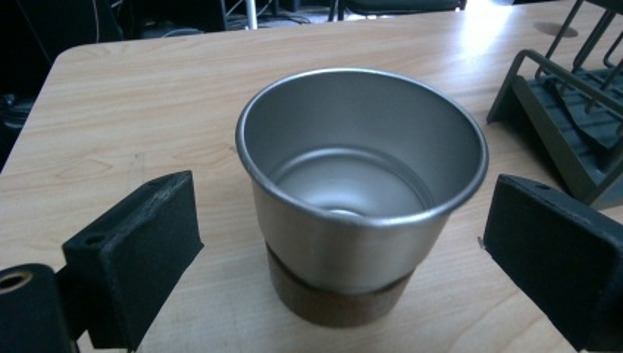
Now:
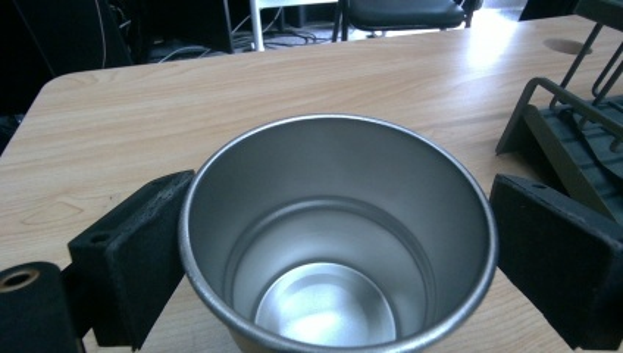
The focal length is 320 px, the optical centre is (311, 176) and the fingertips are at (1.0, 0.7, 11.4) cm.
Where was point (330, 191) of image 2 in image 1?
[344, 140]
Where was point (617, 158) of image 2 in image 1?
[592, 122]
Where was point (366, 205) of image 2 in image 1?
[374, 152]
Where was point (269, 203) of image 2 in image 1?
[292, 149]
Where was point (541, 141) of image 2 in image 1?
[527, 109]
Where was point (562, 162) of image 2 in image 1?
[544, 126]
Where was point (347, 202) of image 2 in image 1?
[358, 150]
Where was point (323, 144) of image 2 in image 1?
[342, 95]
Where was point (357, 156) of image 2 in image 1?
[370, 106]
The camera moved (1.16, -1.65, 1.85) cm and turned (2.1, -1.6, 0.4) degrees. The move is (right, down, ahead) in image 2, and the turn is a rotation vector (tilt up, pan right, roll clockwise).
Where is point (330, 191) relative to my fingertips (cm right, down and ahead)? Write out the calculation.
Same point in image 1: (344, 140)
Lens distortion: small
Without the rotation = (344, 140) rotated by (-2.1, 1.6, -0.4) degrees = (353, 151)
Shift in y = 151 − 191 = -40 px
Pixels from centre = 151 − 176 = -25 px
Depth = (focal length × move down − pixels from centre × move ahead) / shift = (320 × (-1.65) − (-25) × 1.85) / (-40) = (-528 − (-46.25)) / (-40) = -481.75 / (-40) = 12.0 cm
Right of the camera = (x − centre x) × depth / focal length = (330 − 311) × 12.0 / 320 = 0.7 cm
Down from the camera = (y − centre y) × depth / focal length = (191 − 176) × 12.0 / 320 = 0.6 cm
From the fingertips = (right, down, depth) − fingertips = (0.7, 0.6, 12.0) − (1.0, 0.7, 11.4) = (-0.3, -0.1, 0.6) cm
Between the fingers? maybe
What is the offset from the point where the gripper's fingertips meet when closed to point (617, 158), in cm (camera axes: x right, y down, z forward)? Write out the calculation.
Same point in image 1: (592, 122)
Lens distortion: small
Without the rotation = (592, 122) rotated by (-2.1, 1.6, -0.4) degrees = (606, 131)
Shift in y = 131 − 158 = -27 px
Pixels from centre = 131 − 176 = -45 px
Depth = (focal length × move down − pixels from centre × move ahead) / shift = (320 × (-1.65) − (-45) × 1.85) / (-27) = (-528 − (-83.25)) / (-27) = -444.75 / (-27) = 16.5 cm
Right of the camera = (x − centre x) × depth / focal length = (617 − 311) × 16.5 / 320 = 15.8 cm
Down from the camera = (y − centre y) × depth / focal length = (158 − 176) × 16.5 / 320 = -0.9 cm
From the fingertips = (right, down, depth) − fingertips = (15.8, -0.9, 16.5) − (1.0, 0.7, 11.4) = (14.8, -1.6, 5.1) cm
Between the fingers? no
